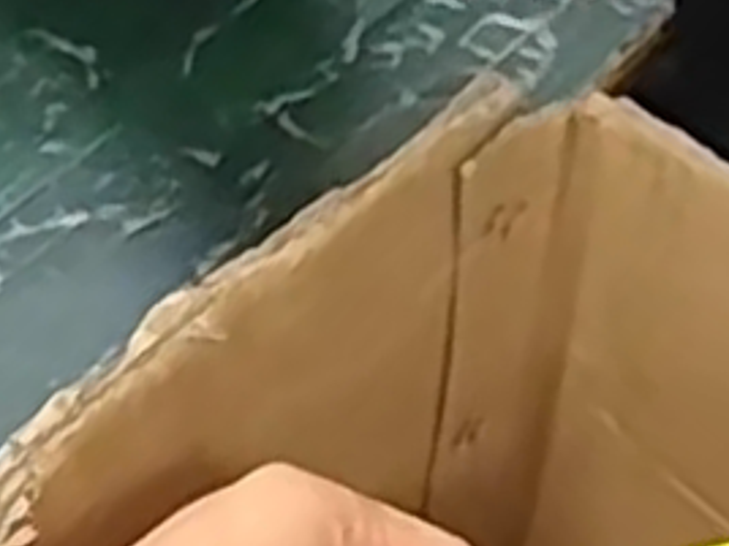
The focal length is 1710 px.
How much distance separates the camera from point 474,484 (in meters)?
0.50

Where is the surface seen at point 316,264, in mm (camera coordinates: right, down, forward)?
(-11, -2, 382)

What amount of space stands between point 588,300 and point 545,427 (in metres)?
0.06

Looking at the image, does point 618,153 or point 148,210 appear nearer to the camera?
point 618,153

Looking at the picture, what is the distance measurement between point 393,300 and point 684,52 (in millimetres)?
201

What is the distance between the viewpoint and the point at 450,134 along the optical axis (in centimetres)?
40.4

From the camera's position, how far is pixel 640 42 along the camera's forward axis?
0.55 m

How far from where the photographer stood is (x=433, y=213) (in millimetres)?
405

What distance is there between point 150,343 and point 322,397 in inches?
2.53

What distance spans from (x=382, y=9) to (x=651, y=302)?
0.16 m

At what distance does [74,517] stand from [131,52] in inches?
9.01

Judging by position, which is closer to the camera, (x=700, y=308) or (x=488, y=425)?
(x=700, y=308)

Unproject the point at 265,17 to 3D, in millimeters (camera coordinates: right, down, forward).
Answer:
(-32, -81, 549)

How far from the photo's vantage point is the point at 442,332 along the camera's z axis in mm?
438

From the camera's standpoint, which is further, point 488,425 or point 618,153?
point 488,425

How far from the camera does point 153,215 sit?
482 mm

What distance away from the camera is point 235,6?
552mm

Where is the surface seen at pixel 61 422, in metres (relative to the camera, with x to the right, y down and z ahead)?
(-0.061, 0.030, 0.338)

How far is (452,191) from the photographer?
15.99 inches

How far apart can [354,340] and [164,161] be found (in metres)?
0.12

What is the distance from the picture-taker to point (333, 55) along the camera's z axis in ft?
1.75
